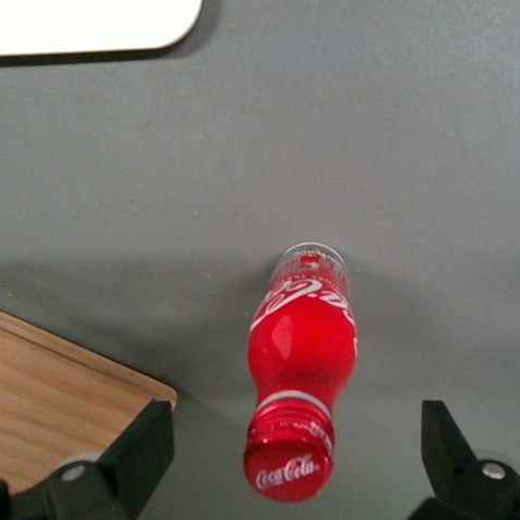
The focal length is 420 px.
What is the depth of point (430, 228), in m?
0.30
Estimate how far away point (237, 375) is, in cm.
32.7
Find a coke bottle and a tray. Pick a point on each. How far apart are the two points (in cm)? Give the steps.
Coke bottle: pixel (297, 357), depth ~ 16.6 cm
Tray: pixel (85, 25), depth ~ 25.8 cm
Difference in the image plane ~ 22.8 cm
Depth difference = 25.8 - 16.6 = 9.2 cm
Total distance = sqrt(difference in the image plane**2 + depth difference**2) = sqrt(22.8**2 + 9.2**2) = 24.6 cm
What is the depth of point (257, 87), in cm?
27.0
